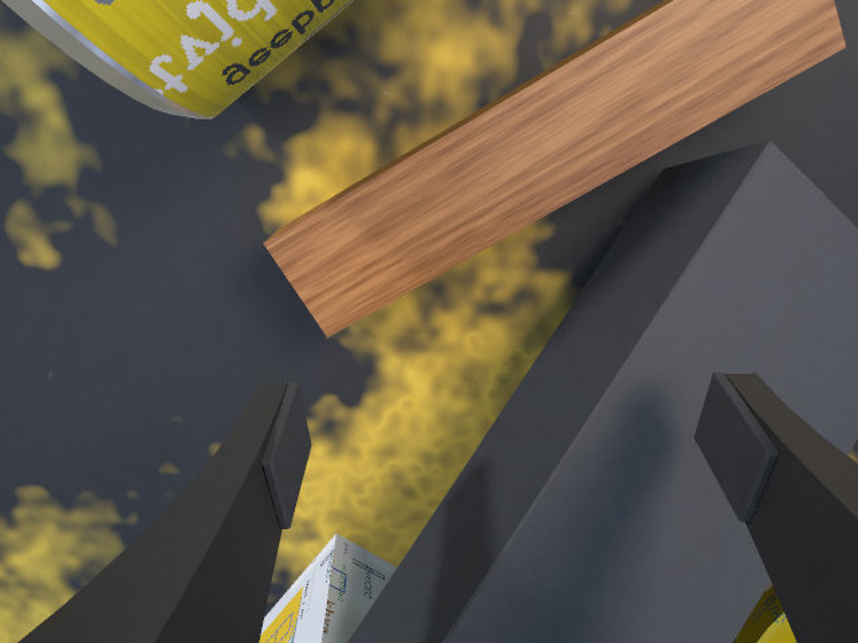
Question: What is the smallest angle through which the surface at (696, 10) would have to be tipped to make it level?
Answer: 0°

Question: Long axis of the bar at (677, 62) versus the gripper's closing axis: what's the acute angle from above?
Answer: 27°

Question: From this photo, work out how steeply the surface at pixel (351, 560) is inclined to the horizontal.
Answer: 90°

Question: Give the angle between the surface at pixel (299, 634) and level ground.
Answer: 90°

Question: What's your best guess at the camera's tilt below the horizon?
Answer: 70°

